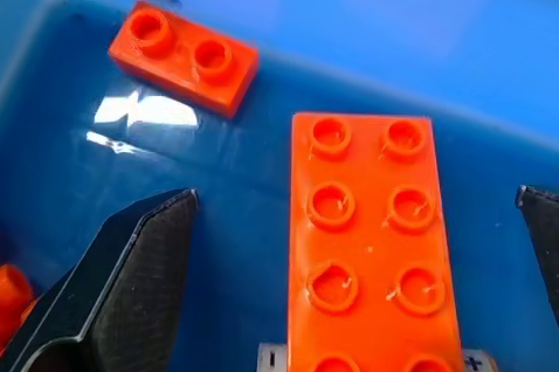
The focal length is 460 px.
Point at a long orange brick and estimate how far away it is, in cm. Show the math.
Pixel: (373, 288)
Endpoints: (289, 272), (450, 276)
Size in pixels = sqrt((450 - 289)**2 + (276 - 272)**2) = 161 px
True size ~ 2.9 cm
Distance from the camera = focal length * true size / size in pixels = 460 * 2.9 / 161 = 8.3 cm
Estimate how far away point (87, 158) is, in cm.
11.0
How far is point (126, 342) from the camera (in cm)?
6.6
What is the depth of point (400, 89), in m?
0.111
